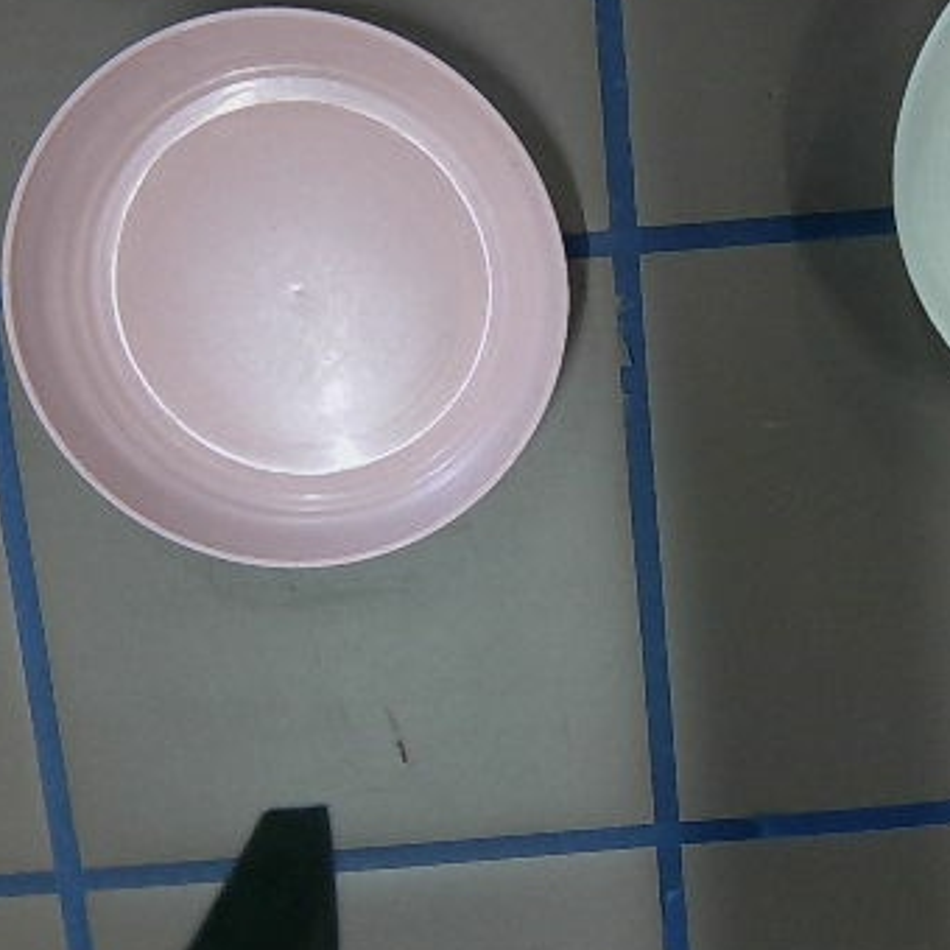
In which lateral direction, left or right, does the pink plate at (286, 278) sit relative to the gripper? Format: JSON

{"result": "left"}

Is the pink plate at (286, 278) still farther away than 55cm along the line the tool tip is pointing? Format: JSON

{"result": false}

